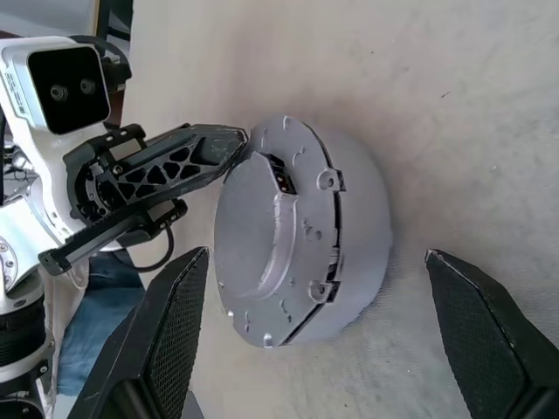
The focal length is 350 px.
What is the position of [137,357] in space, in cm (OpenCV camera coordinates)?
(-2.5, 2.6, 6.1)

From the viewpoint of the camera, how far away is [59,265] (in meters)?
0.149

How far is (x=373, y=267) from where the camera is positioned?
4.46 inches

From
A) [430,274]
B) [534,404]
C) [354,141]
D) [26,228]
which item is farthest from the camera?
[26,228]

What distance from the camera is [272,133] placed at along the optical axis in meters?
0.137

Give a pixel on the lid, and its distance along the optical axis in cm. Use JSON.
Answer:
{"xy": [288, 227], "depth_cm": 11.6}

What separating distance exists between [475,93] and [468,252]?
0.156 ft

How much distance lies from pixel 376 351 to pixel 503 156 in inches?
2.98

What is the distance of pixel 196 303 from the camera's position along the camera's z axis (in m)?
0.089

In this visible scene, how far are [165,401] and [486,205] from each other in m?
0.095

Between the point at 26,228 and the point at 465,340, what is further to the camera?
the point at 26,228

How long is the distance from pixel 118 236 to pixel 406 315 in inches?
5.09

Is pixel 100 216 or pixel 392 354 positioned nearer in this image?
pixel 392 354

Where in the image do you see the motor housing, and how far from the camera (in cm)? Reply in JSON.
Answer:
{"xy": [357, 253], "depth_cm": 10.7}

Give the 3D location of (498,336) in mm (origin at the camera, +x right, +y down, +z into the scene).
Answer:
(44, 25, 68)

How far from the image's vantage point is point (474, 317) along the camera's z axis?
2.99 inches

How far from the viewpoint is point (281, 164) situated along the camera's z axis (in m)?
0.126

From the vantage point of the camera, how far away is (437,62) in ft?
0.370

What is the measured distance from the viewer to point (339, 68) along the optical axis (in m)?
0.152
